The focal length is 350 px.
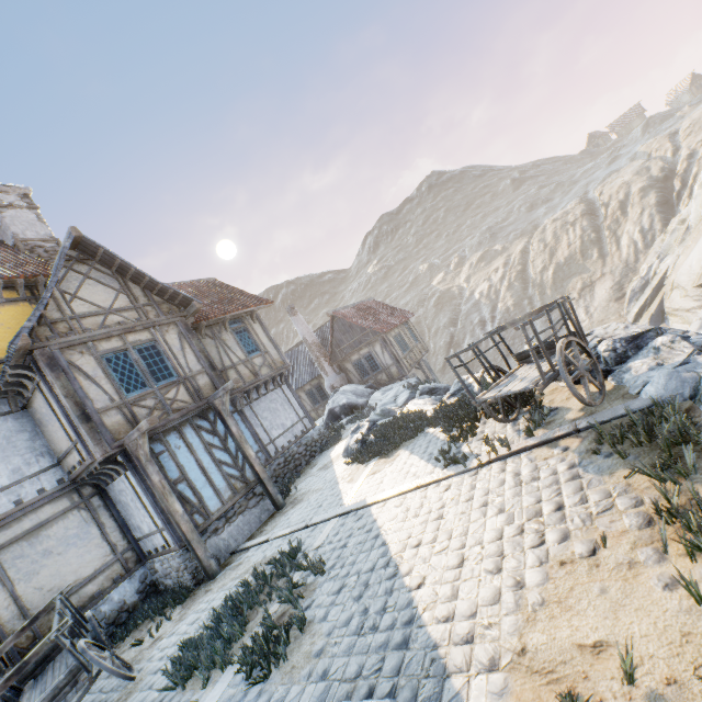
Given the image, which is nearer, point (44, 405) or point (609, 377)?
point (609, 377)

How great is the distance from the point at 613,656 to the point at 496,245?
69993mm

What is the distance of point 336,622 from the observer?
455 centimetres

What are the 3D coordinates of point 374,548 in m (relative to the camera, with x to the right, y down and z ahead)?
(0.38, 3.18, 5.64)

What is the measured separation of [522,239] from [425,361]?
44065 mm

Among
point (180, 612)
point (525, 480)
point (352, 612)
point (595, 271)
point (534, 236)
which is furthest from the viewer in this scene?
point (534, 236)

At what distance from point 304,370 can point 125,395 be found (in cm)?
1724

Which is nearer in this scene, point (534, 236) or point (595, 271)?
point (595, 271)

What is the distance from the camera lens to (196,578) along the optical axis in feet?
28.7

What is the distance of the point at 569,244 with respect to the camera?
44.8m

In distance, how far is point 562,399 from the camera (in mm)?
6641

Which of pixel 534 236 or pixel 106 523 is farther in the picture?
pixel 534 236

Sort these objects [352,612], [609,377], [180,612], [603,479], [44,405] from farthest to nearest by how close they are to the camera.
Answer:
[44,405] → [180,612] → [609,377] → [352,612] → [603,479]

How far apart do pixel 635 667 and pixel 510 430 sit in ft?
15.2

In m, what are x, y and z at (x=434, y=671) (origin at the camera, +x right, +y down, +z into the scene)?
(0.76, 2.89, 3.16)

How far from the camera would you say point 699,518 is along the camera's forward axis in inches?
117

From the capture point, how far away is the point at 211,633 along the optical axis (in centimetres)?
577

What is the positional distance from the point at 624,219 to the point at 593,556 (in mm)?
48723

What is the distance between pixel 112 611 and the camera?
8.79 meters

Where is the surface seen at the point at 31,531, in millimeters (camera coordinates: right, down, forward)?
(-7764, 4382, 8523)

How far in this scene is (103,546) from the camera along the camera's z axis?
31.0 feet

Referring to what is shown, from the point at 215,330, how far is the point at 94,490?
6541mm

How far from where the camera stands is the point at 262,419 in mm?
14375
